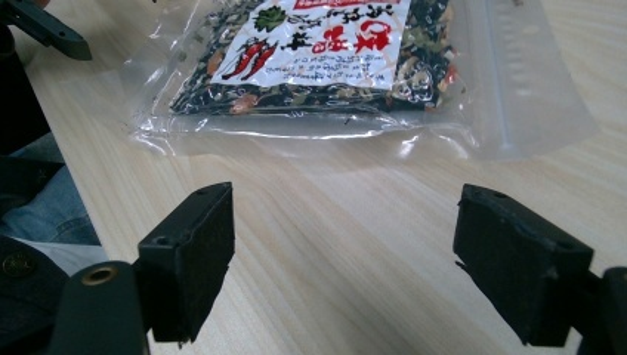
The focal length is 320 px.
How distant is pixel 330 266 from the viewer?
0.474 ft

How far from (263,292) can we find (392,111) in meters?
0.111

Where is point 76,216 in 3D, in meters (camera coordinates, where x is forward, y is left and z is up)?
(0.309, 0.229, -0.038)

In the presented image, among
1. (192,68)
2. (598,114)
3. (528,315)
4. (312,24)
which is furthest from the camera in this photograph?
(192,68)

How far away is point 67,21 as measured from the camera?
1.178 feet

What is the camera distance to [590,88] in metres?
0.164

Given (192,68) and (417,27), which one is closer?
(417,27)

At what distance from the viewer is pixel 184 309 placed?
0.066 meters

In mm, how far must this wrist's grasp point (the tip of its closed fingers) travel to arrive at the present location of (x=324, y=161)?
65

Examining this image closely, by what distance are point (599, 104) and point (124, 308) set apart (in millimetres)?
211

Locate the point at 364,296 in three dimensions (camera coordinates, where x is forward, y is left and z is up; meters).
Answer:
(0.135, -0.022, -0.050)

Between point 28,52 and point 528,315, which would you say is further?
point 28,52

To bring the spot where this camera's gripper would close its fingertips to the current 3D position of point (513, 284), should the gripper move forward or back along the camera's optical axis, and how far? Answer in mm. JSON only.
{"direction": "back", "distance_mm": 40}

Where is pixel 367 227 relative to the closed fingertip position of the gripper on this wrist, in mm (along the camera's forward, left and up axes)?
(38, -17, -17)

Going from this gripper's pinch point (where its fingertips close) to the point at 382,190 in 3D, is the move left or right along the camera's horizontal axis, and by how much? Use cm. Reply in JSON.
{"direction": "right", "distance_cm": 2.5}

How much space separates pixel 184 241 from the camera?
66mm

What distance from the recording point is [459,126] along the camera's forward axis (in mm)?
167

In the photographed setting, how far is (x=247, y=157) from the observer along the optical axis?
0.189m

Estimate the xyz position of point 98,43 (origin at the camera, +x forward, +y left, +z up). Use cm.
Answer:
(31.3, 21.0, 13.1)

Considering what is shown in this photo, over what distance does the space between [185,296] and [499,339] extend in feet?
0.369

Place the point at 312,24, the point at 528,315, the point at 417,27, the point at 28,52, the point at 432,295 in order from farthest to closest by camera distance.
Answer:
the point at 28,52 → the point at 312,24 → the point at 417,27 → the point at 432,295 → the point at 528,315

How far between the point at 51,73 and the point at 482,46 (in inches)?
14.49

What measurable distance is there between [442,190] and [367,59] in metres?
0.088

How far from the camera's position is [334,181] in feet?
0.550

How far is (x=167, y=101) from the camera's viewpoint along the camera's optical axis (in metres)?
0.235

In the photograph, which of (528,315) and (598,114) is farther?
(598,114)
